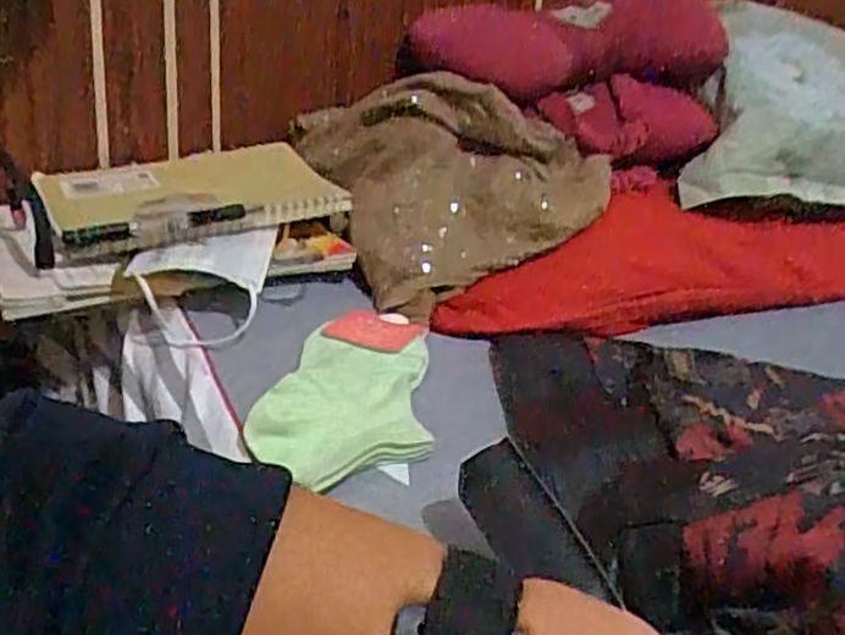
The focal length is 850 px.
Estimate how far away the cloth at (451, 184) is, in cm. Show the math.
Opposite edges: (365, 281), (609, 160)
True size ≈ 22.7 cm
Apparent size = √((609 − 365)² + (281 − 160)²) = 272 px
Depth = focal length × true size / apparent size = 850 × 22.7 / 272 = 70.9 cm
